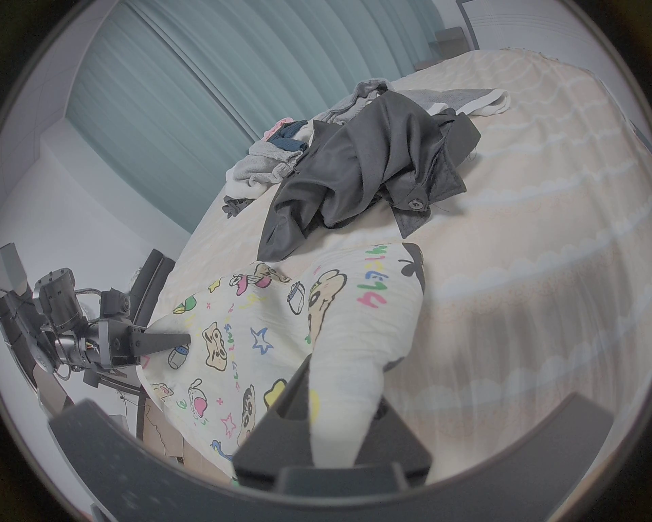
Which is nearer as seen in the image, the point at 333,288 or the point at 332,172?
the point at 333,288

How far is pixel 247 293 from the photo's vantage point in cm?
13.8

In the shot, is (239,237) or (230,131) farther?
(230,131)

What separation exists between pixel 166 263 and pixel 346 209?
246.2 cm

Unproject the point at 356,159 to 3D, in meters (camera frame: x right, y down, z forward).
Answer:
(0.025, -0.080, 0.127)

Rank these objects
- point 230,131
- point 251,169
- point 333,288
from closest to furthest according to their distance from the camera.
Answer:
1. point 333,288
2. point 251,169
3. point 230,131

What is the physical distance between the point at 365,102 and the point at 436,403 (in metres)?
0.459

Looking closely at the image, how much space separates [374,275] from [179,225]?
270.6 cm

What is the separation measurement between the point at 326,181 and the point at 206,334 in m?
0.185

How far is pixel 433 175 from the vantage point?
117mm

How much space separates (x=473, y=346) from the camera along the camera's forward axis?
87 mm

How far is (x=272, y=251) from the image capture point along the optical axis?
23.3 centimetres

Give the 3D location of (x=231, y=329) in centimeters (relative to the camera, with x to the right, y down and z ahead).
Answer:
(-7.9, 5.7, 13.2)

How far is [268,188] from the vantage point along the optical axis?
1.545ft

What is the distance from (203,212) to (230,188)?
1912 mm

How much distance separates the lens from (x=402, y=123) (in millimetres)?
103

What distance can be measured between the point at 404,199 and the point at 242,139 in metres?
1.666

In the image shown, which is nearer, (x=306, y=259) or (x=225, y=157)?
(x=306, y=259)

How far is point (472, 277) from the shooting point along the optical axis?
108 mm

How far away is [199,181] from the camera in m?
1.528

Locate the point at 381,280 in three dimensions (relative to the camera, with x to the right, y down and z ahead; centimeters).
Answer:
(2.5, 0.9, 7.7)

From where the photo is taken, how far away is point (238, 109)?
1017 mm

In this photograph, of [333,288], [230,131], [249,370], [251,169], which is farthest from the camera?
[230,131]
